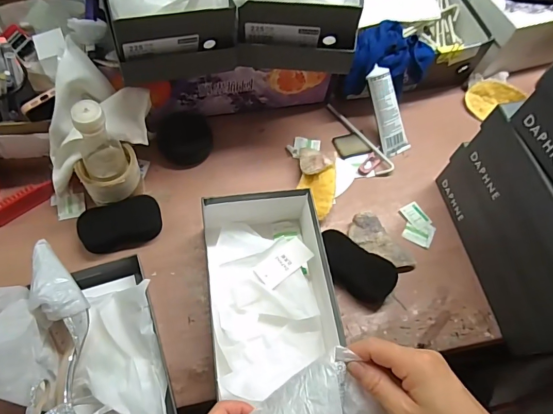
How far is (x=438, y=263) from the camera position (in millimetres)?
635

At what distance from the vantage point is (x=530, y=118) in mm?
493

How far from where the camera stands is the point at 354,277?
1.932 feet

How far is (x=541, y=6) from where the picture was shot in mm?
767

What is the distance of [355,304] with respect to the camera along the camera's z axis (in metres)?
0.582

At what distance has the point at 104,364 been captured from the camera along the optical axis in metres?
0.476

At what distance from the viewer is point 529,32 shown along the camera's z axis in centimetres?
77.4

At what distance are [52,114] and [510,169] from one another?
0.605m

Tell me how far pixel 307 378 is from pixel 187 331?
0.255 metres

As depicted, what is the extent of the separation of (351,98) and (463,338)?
17.41 inches

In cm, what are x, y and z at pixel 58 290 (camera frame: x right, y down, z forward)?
(-27.2, 10.4, 45.5)

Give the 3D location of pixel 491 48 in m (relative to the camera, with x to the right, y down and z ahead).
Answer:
(0.367, -0.272, 0.777)

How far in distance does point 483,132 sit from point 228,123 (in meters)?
0.390

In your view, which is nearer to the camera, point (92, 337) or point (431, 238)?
point (92, 337)

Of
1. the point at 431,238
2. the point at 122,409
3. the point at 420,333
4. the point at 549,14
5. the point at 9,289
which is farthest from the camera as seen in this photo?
the point at 549,14

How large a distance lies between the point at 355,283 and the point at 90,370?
1.258 ft

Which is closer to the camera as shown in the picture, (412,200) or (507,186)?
(507,186)

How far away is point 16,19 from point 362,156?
0.666 metres

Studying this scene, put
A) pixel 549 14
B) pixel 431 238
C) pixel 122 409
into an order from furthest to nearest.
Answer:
pixel 549 14
pixel 431 238
pixel 122 409

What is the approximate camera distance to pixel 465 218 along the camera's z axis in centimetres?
64.0

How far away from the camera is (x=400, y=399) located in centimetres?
31.4

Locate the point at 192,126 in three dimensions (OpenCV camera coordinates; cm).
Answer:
(-15.1, -14.0, 70.1)

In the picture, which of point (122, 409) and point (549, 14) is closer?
point (122, 409)
